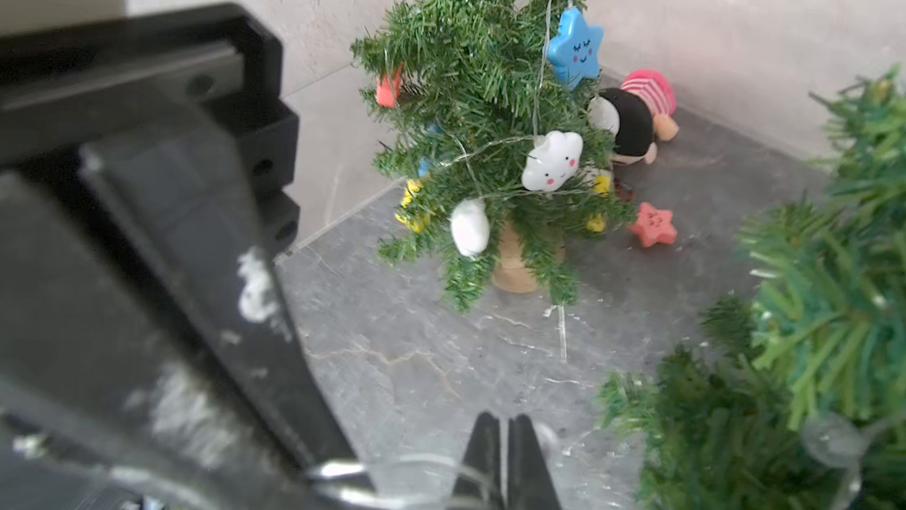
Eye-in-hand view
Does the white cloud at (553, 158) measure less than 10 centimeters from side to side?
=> yes
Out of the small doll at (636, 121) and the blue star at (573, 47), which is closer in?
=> the blue star
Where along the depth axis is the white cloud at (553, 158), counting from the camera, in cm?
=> 30.9 centimeters
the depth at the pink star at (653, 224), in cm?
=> 51.0 centimeters
